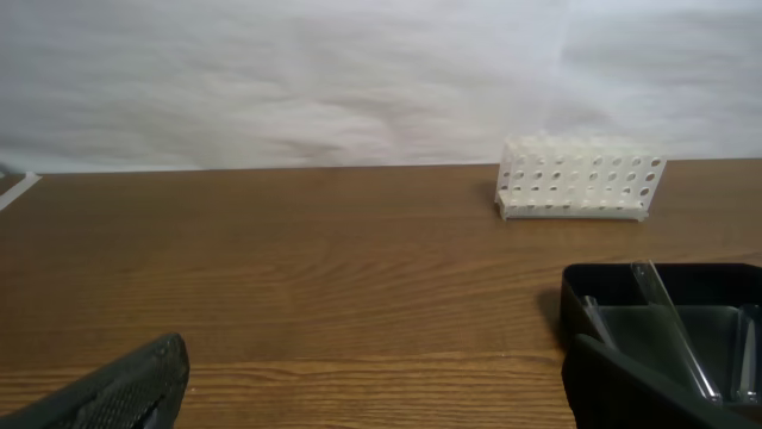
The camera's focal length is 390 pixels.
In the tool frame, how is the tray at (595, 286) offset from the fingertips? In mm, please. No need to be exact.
right by 190 millimeters; down by 132 millimeters; forward by 210 millimeters
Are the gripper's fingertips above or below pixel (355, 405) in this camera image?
above
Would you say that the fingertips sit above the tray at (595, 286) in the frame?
no
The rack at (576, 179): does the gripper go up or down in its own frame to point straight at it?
down
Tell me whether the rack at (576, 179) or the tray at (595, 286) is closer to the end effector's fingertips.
the tray
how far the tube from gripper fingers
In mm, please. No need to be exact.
345 millimeters
